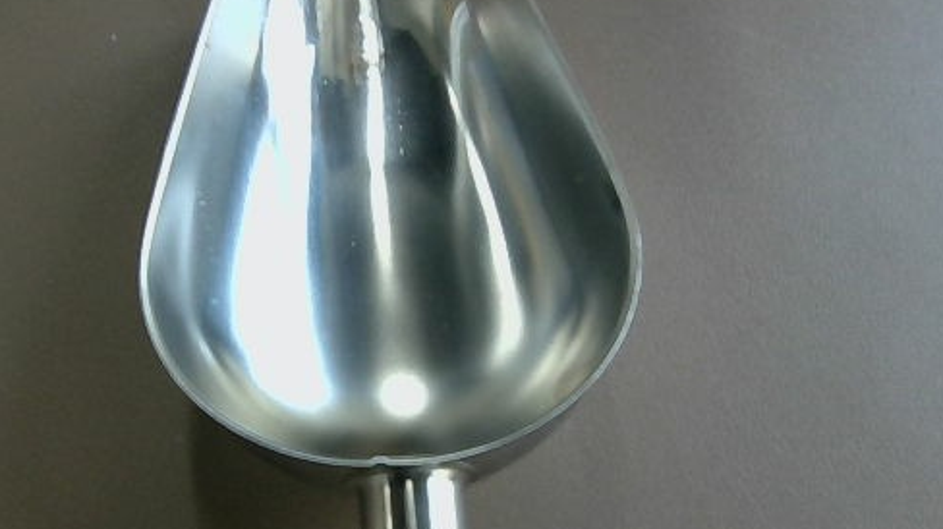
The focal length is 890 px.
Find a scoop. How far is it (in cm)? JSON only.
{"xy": [391, 259], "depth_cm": 19.3}
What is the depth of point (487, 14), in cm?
22.2
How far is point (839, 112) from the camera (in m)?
0.224
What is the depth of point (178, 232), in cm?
18.3
